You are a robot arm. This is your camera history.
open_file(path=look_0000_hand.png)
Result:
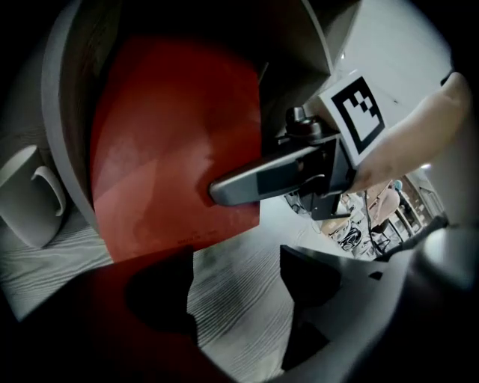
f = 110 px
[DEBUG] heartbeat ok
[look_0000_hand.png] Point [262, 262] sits six inches from the camera.
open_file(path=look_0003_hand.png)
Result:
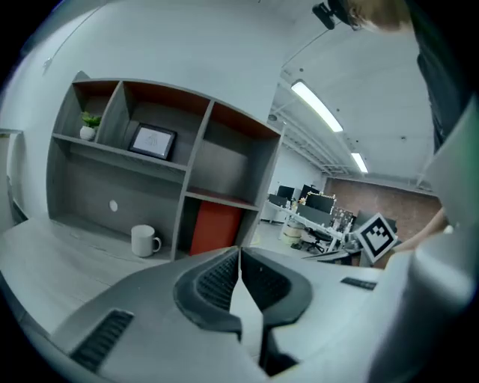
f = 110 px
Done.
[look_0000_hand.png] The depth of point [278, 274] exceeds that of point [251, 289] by one inch.
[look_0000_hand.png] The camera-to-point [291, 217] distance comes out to ten inches.
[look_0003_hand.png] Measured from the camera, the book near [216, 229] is seventeen inches away.
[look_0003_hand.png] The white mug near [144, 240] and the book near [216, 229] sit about eleven inches from each other.
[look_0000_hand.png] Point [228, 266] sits five inches from the camera.
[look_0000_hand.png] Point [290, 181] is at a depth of four inches.
